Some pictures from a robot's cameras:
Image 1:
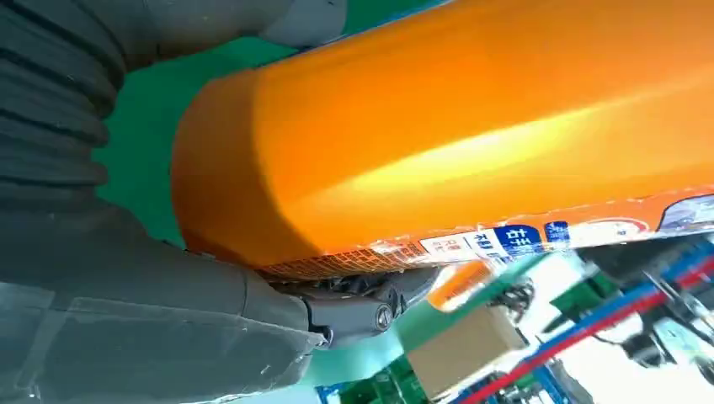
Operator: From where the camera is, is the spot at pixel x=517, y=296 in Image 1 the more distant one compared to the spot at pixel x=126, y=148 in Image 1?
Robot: Yes.
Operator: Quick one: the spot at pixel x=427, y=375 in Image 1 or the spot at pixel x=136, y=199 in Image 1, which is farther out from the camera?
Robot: The spot at pixel x=427, y=375 in Image 1.
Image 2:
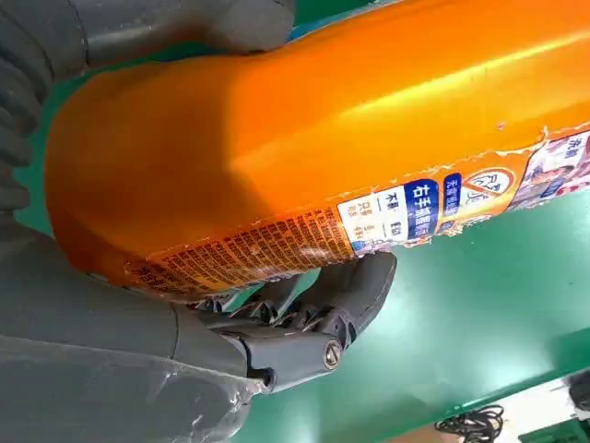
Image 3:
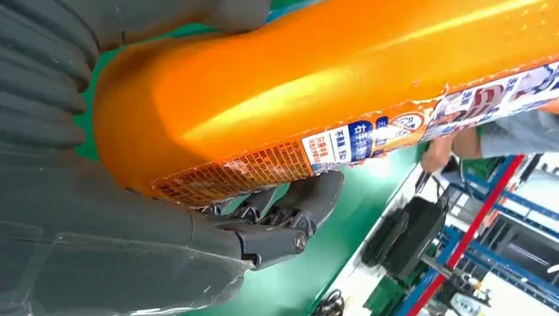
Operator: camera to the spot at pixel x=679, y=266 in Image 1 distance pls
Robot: 2.064 metres.
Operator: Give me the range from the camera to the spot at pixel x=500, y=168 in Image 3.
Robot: 2.401 metres.
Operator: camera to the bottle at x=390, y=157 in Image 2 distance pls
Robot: 0.094 metres.
